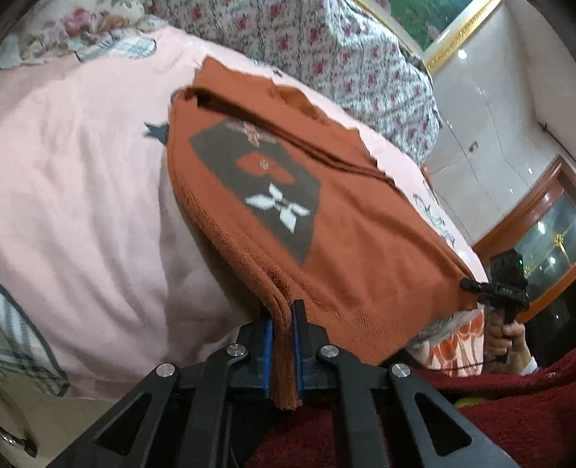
**Question:** How far does the surface at column 231, row 115 lie from the point of view of this shot, in cm? A rough figure will do. Format: JSON
**Answer:** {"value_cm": 28}

**Question:** Please tell me the depth of the surface at column 345, row 190 as seen from the camera. Report lengths in cm. A rough figure will do. Format: JSON
**Answer:** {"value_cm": 33}

**Question:** Could you figure out which of the surface at column 444, row 140 and the surface at column 292, row 303 is farther away? Format: JSON
**Answer:** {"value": "surface at column 444, row 140"}

